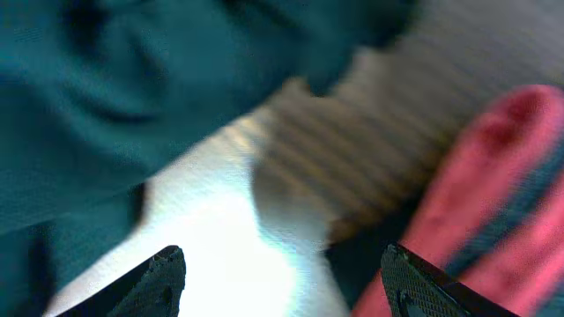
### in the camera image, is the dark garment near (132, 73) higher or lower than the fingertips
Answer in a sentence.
The dark garment near (132, 73) is higher in the camera image.

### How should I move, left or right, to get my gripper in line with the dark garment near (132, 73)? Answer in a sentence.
For alignment with the dark garment near (132, 73), the direction of travel is left.

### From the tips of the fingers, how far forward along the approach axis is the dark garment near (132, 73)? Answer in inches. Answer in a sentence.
The approach-axis offset between the TCP and the dark garment near (132, 73) is 2.3 inches.

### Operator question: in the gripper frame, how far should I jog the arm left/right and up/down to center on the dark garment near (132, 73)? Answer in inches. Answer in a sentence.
The in-plane displacement from the gripper axis to the dark garment near (132, 73) amounts to 2.6 inches left and 2.0 inches up.

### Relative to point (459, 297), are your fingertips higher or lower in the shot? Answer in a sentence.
In the shot, the fingertips appear higher than point (459, 297).

